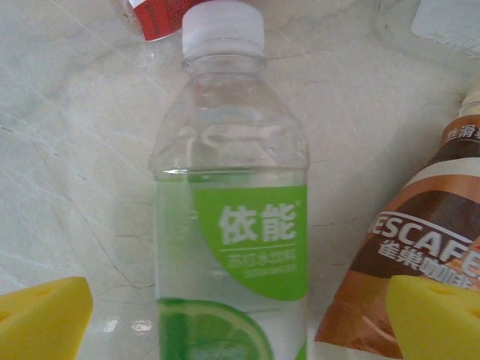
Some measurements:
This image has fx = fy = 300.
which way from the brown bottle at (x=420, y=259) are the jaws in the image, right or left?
left
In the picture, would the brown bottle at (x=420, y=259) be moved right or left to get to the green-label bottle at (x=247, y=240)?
left
